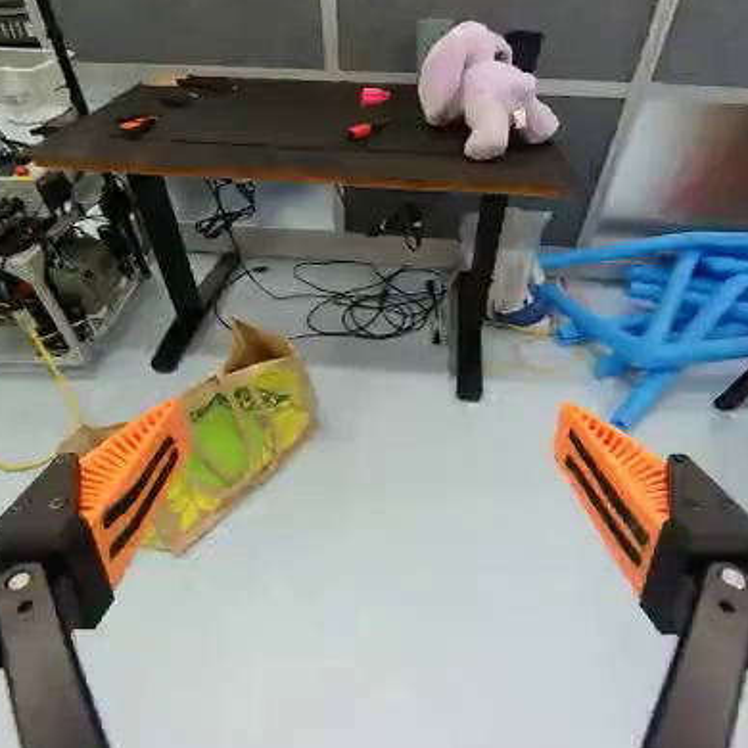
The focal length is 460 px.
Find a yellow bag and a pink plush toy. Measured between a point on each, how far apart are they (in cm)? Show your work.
Yellow bag: pixel (250, 413), depth ≈ 98.9 cm
Pink plush toy: pixel (467, 77), depth ≈ 89.3 cm
Offset in the image plane ≈ 81.0 cm
Depth offset = 98.9 - 89.3 = 9.6 cm
Straight-line distance = sqrt(offset in the image plane^2 + depth offset^2) = sqrt(81.0^2 + 9.6^2) = 81.6 cm
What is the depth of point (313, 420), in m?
1.125
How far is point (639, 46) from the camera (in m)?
1.194
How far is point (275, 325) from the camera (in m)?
1.483
